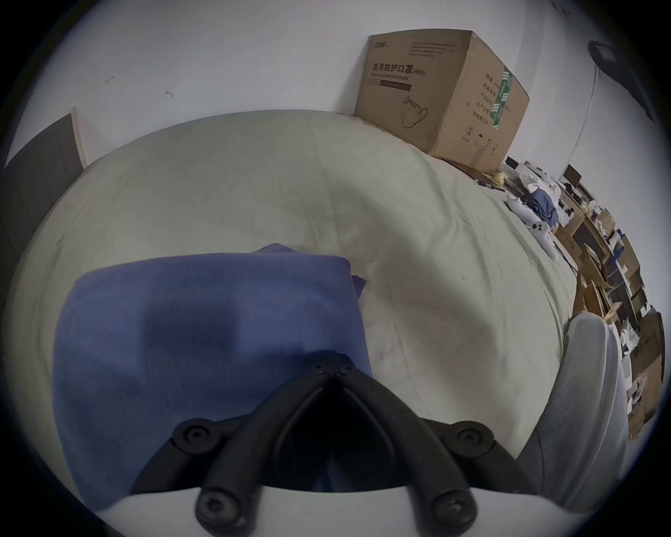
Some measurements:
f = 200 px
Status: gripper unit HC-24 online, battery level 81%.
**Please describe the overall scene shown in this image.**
A black gripper is positioned above a folded piece of blue fabric lying on a pale, sheet-covered surface. A cardboard box stands near the far edge against a white wall. A cluttered area with assorted items and cardboard is visible on the right.

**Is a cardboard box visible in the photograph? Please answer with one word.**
Yes

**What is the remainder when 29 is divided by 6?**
The remainder is 5

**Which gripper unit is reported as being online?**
HC-24

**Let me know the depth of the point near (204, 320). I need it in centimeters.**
10.3 centimeters

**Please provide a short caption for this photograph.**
Gripper above folded fabric

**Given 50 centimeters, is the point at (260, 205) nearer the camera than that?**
yes

